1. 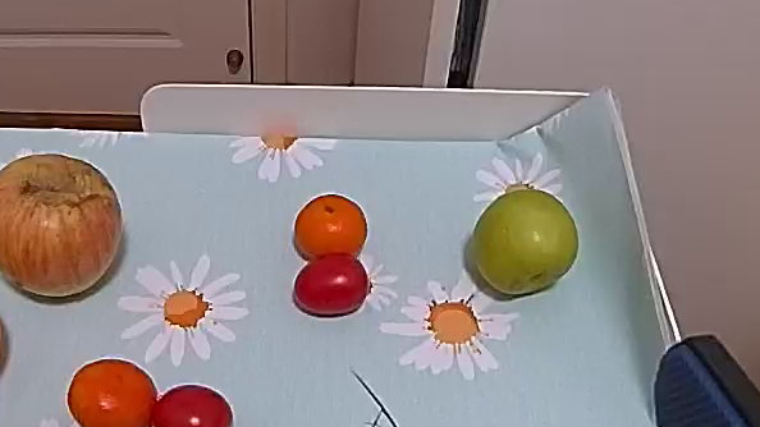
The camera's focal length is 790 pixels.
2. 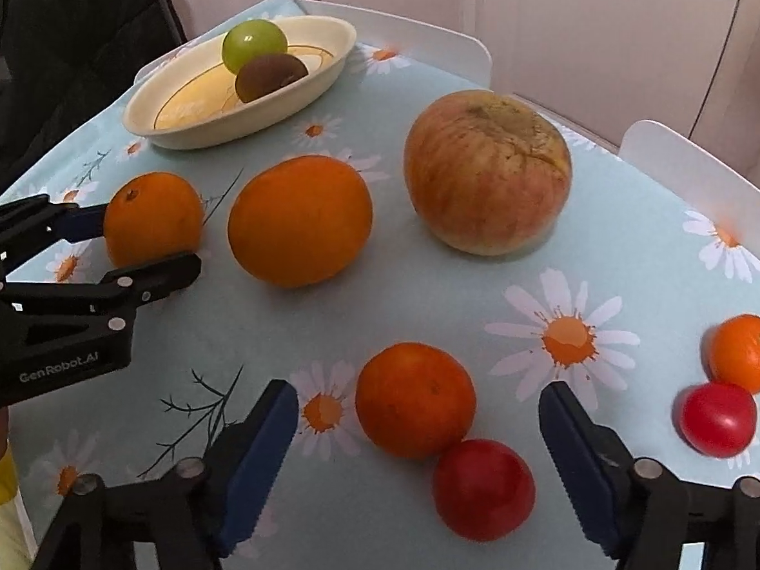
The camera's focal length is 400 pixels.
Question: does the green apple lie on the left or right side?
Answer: left

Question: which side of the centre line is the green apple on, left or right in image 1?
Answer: right

